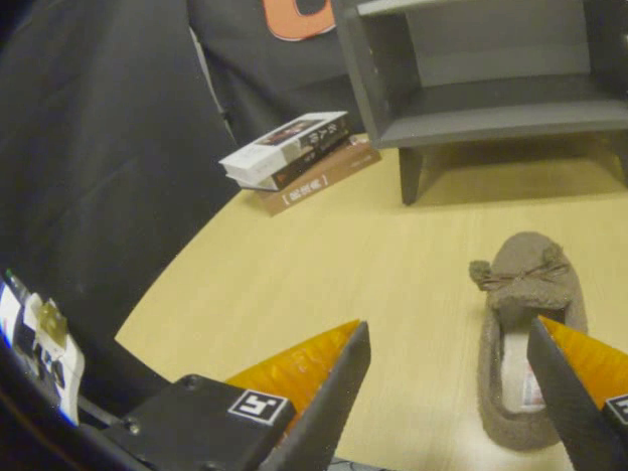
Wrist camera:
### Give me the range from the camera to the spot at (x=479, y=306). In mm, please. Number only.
289

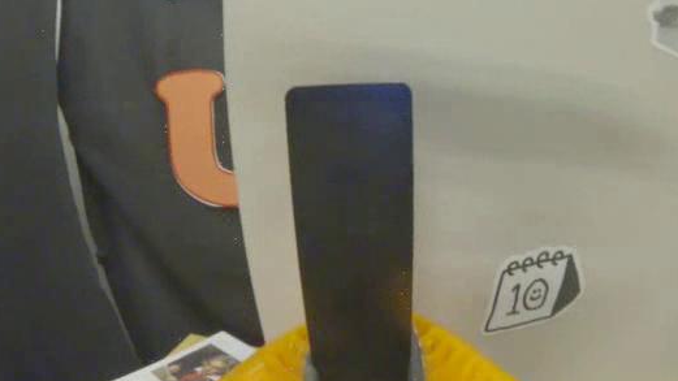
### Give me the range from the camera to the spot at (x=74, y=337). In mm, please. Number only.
848

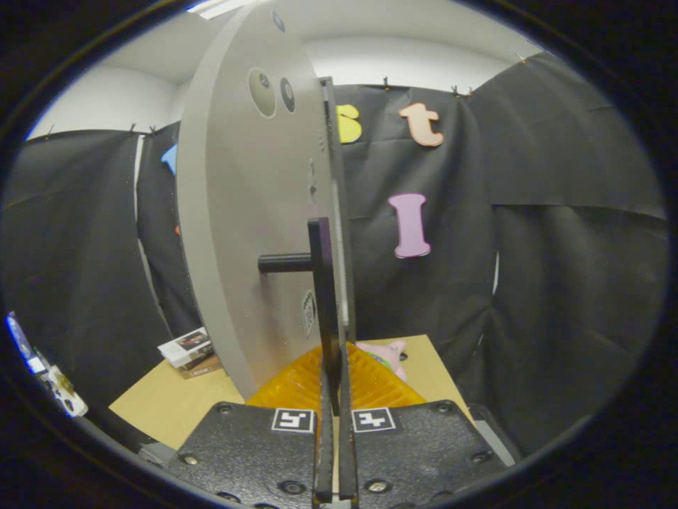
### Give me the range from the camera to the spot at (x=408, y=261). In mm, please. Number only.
948

